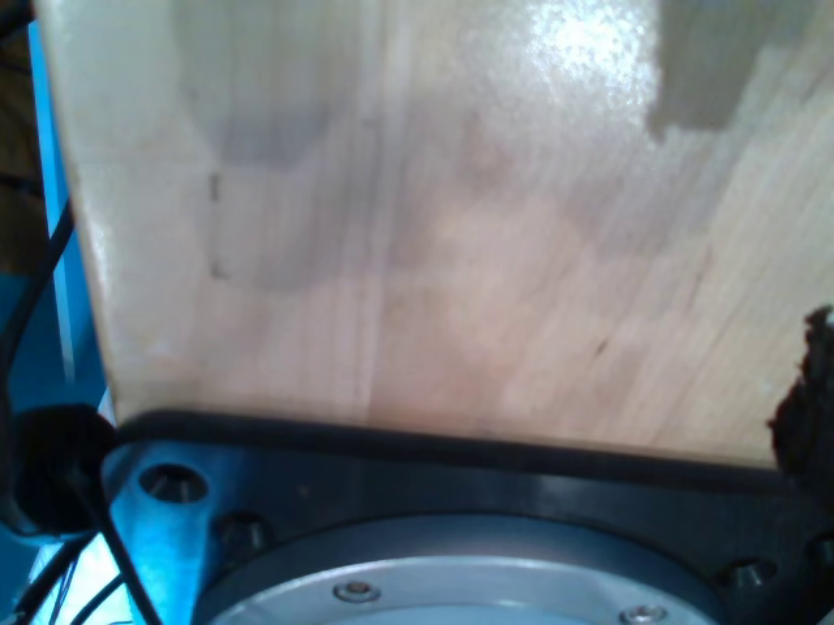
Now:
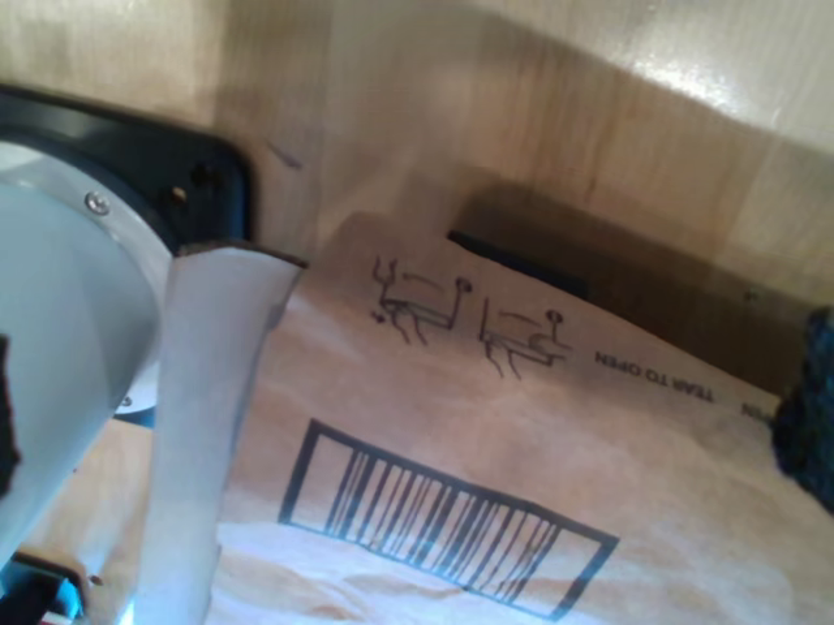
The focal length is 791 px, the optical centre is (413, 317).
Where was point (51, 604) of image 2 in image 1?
out of view
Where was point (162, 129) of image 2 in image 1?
[782, 493]
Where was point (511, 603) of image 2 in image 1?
out of view
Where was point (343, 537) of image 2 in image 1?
out of view
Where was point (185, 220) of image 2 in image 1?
[750, 594]
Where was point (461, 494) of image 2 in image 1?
out of view
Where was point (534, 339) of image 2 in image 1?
out of view
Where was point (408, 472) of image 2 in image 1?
out of view
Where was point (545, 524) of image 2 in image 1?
out of view
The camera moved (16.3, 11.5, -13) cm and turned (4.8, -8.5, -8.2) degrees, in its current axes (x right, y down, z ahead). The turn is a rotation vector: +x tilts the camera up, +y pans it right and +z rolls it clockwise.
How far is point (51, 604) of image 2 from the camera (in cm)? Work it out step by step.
Match in image 1: out of view, so can't triangulate
Depth by eye ≈ 46.3 cm
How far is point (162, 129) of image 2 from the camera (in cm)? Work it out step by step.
Match in image 1: (782, 493)
Lens distortion: small
Corrected for the turn = (782, 493) rotated by (-4.8, 8.5, 8.2) degrees = (911, 649)
Disparity in x = 911 − 162 = 749 px
Pixels from centre = 911 − 413 = 498 px
Depth = (focal length × move right − pixels from centre × move ahead) / disparity = (791 × 16.3 − 498 × (-13)) / 749 = (12893.3 − (-6474)) / 749 = 19367.3 / 749 = 25.9 cm
